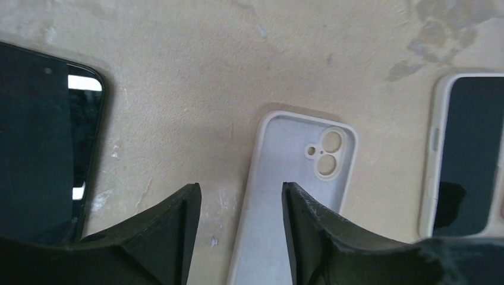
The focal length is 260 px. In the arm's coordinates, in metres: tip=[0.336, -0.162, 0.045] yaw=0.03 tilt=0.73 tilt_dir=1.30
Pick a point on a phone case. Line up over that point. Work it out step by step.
Phone case: at (289, 151)
Going straight down, the gripper lands at: (232, 174)
Offset right in the picture ≈ 0.041 m
Offset up in the picture ≈ 0.015 m
Picture right, in the arm's axes = (cos(yaw), sin(yaw)) = (cos(0.03), sin(0.03)) = (1.000, 0.030)
Picture up, in the arm's axes = (-sin(yaw), cos(yaw)) = (-0.030, 1.000)
Move = offset right × picture right + offset up × picture up = 0.041 × (1.000, 0.030) + 0.015 × (-0.030, 1.000) = (0.041, 0.016) m
Target = tip + move = (0.336, -0.162) + (0.041, 0.016) = (0.377, -0.146) m
Distance to move = √(0.041² + 0.016²) = 0.044 m
Lined up already (within 0.02 m)? 0.044 ≥ 0.02, so no
